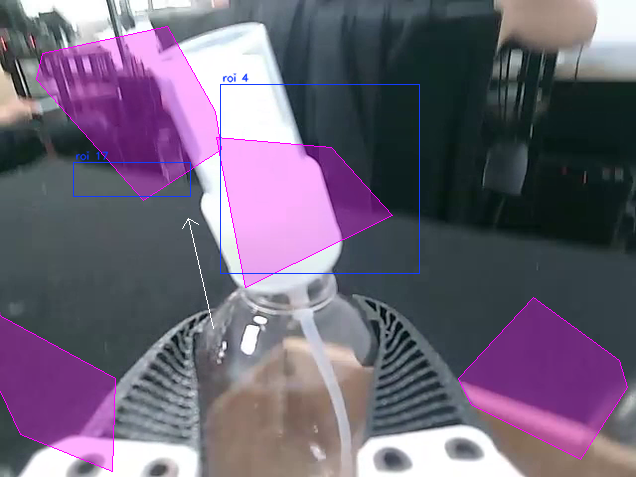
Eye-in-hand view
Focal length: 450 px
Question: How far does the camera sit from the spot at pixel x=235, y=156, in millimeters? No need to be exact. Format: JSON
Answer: {"value_mm": 88}

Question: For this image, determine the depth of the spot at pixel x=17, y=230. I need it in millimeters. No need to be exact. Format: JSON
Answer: {"value_mm": 379}

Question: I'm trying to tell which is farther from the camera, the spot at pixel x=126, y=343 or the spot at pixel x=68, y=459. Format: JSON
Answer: {"value": "spot at pixel x=126, y=343"}

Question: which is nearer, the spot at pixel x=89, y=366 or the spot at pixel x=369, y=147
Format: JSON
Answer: {"value": "spot at pixel x=89, y=366"}

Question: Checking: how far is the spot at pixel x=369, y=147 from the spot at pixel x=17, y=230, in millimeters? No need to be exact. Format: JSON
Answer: {"value_mm": 380}

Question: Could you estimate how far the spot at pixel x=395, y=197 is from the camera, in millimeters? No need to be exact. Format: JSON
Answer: {"value_mm": 607}

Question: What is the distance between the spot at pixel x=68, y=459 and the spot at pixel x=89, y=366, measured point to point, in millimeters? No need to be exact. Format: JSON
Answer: {"value_mm": 179}

